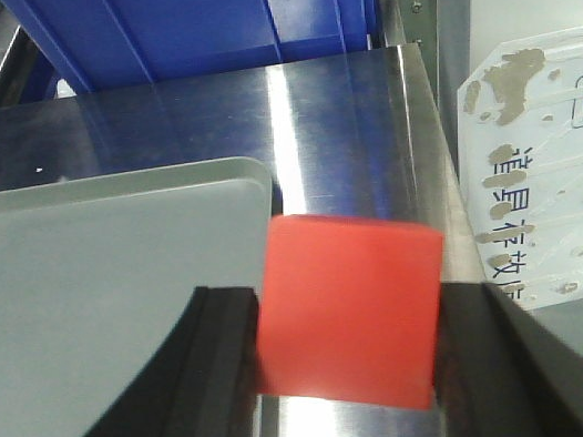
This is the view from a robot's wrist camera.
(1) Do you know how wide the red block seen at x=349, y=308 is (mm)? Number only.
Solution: 33
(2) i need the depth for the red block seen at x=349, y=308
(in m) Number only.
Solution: 0.099
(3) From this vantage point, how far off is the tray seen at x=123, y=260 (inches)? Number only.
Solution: 15.1
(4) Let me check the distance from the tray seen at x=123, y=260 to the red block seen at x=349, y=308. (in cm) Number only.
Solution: 32.5
